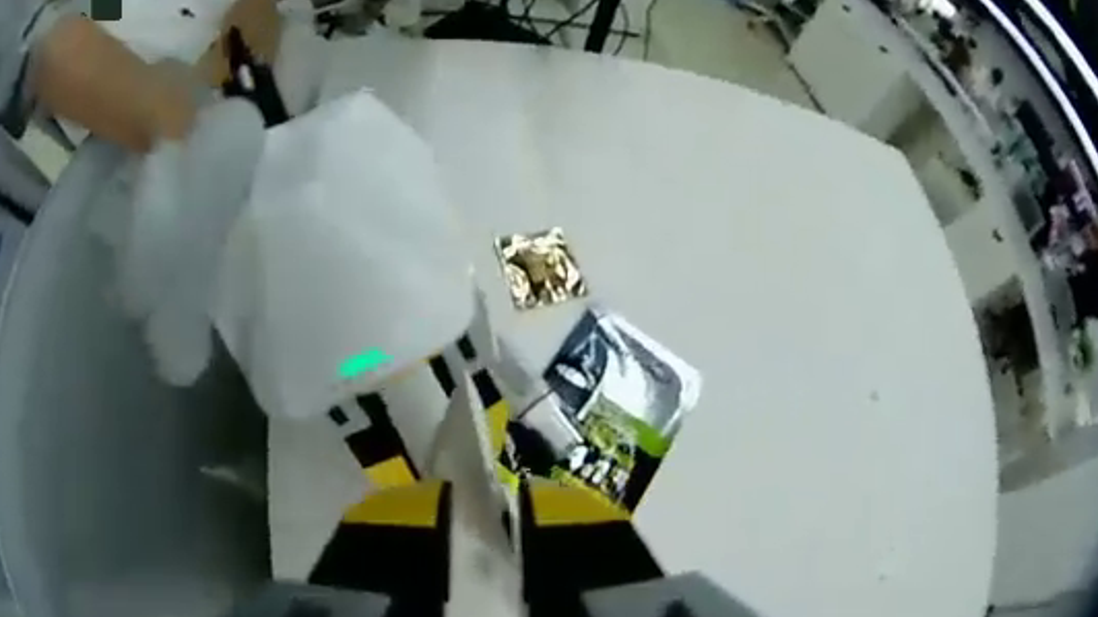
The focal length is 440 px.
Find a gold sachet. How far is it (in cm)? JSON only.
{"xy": [537, 265], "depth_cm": 35.0}
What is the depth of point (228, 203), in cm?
6.9
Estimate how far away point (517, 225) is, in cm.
36.4
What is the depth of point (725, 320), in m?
0.353
